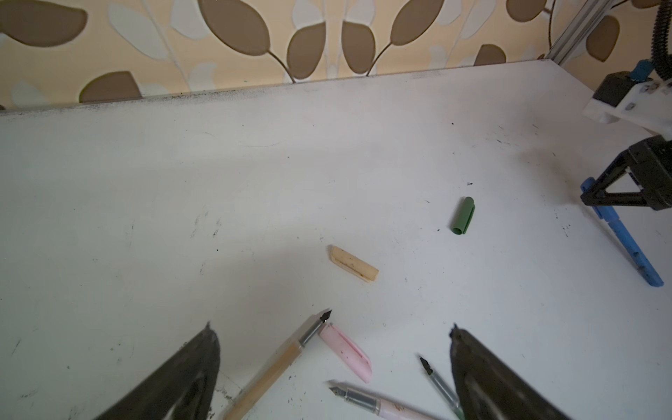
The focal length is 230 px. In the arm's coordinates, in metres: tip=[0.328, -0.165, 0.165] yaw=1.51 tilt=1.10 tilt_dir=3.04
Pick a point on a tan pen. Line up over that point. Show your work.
Tan pen: at (248, 400)
Spot straight below the gripper: (318, 372)
Gap right in the image ≈ -0.059 m
Gap up in the image ≈ -0.019 m
Image right, in the arm's axes = (cos(yaw), sin(yaw)) = (cos(1.51), sin(1.51)) = (0.061, 0.998)
Image up, in the arm's axes = (-sin(yaw), cos(yaw)) = (-0.998, 0.061)
Move = gap right · image right + gap up · image up = -0.059 · (0.061, 0.998) + (-0.019) · (-0.998, 0.061) = (0.015, -0.060) m
Target = tip + move = (0.328, -0.165) + (0.015, -0.060) = (0.343, -0.225) m
Length of the move = √(0.015² + (-0.060)²) = 0.062 m
Lined up already (within 0.02 m)? 0.062 ≥ 0.02, so no
